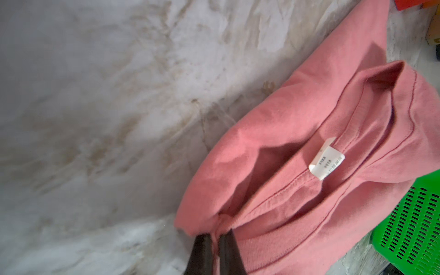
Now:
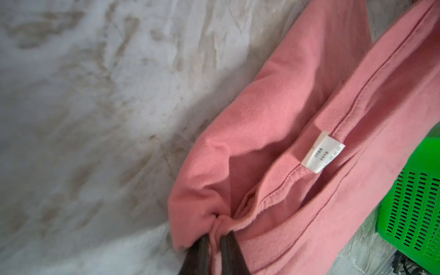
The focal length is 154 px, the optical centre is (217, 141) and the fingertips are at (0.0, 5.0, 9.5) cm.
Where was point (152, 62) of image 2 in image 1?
[205, 30]
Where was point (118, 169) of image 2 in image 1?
[161, 124]
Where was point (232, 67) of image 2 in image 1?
[271, 50]
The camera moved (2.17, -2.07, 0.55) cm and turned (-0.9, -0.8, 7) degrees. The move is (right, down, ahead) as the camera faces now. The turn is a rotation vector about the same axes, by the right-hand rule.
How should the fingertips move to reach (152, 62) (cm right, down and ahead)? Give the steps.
Match in image 1: (205, 30)
Lens distortion: small
With the camera's turn undone = (205, 30) rotated by (0.9, 0.8, -7) degrees = (193, 29)
Shift in x = 193 - 152 = 41 px
Pixels from centre = 193 - 217 = -24 px
Depth = (focal length * move right - pixels from centre * move ahead) / shift = (154 * 2.17 - (-24) * 0.55) / 41 = (334.18 - (-13.2)) / 41 = 347.38 / 41 = 8.5 cm
Right of the camera: about -3.6 cm
Down from the camera: about -4.1 cm
From the fingertips = (right, down, depth) - fingertips = (-3.6, -4.1, 8.5) - (0.0, 5.0, 9.5) = (-3.6, -9.1, -1.0) cm
Between the fingers? no
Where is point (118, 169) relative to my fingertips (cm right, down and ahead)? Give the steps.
Match in image 1: (161, 124)
Lens distortion: small
With the camera's turn undone = (161, 124) rotated by (0.9, 0.8, -7) degrees = (162, 128)
Shift in x = 162 - 118 = 44 px
Pixels from centre = 162 - 217 = -55 px
Depth = (focal length * move right - pixels from centre * move ahead) / shift = (154 * 2.17 - (-55) * 0.55) / 44 = (334.18 - (-30.25)) / 44 = 364.43 / 44 = 8.3 cm
Right of the camera = (x - centre x) * depth / focal length = (118 - 217) * 8.3 / 154 = -5.3 cm
Down from the camera = (y - centre y) * depth / focal length = (169 - 141) * 8.3 / 154 = 1.5 cm
From the fingertips = (right, down, depth) - fingertips = (-5.3, 1.5, 8.3) - (0.0, 5.0, 9.5) = (-5.3, -3.5, -1.2) cm
Between the fingers? no
